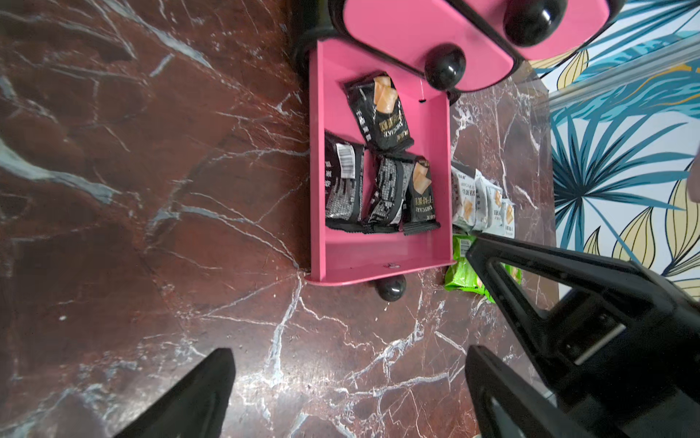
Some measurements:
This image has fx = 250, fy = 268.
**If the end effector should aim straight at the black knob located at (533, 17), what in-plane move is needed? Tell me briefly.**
Shift it 10.5 cm to the right and 12.1 cm up.

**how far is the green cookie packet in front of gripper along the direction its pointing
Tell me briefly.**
Roughly 18.8 cm.

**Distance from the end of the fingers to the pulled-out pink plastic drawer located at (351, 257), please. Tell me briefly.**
My estimate: 13.5 cm.

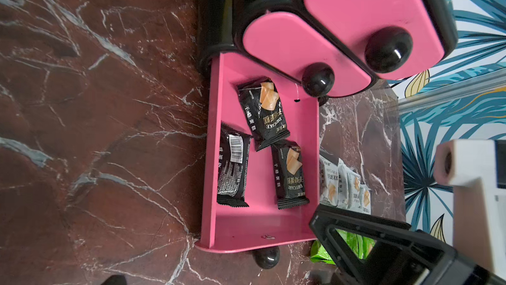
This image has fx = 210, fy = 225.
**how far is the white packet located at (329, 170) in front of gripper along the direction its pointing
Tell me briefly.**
Roughly 24.9 cm.

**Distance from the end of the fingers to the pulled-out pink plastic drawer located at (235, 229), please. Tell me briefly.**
My estimate: 13.8 cm.

